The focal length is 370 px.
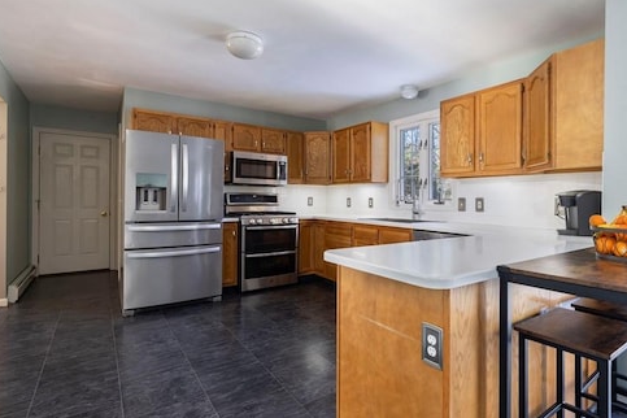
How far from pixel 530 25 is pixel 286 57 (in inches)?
76.6

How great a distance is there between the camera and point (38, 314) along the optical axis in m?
3.70

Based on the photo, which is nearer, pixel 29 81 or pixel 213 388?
pixel 213 388

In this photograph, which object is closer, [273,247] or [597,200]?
[597,200]

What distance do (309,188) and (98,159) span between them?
3170 mm

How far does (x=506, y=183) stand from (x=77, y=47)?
3.90m

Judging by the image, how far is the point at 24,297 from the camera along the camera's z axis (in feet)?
14.1

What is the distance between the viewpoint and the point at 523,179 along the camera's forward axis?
311 cm

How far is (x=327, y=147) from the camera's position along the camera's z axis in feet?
17.3

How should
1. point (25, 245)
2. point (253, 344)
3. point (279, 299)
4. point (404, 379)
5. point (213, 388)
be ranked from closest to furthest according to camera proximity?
point (404, 379)
point (213, 388)
point (253, 344)
point (279, 299)
point (25, 245)

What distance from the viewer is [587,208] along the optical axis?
225 cm

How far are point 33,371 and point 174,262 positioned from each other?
4.84 feet

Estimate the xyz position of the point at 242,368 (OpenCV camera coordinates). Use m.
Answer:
(-0.45, 1.04, 2.49)

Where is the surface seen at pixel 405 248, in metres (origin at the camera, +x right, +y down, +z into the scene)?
(0.43, 0.18, 1.67)

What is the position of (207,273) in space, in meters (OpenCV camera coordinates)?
(-1.10, 0.68, 4.04)

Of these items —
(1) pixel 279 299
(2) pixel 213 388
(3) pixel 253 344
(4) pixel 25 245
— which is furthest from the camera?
(4) pixel 25 245

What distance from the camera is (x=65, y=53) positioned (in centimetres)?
340

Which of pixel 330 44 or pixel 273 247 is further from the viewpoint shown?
pixel 273 247

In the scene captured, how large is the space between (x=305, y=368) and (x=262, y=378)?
28 cm

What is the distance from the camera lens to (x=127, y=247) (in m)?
3.70

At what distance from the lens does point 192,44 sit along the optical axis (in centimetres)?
307

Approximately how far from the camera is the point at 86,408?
207cm

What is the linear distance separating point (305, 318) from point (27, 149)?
439 centimetres
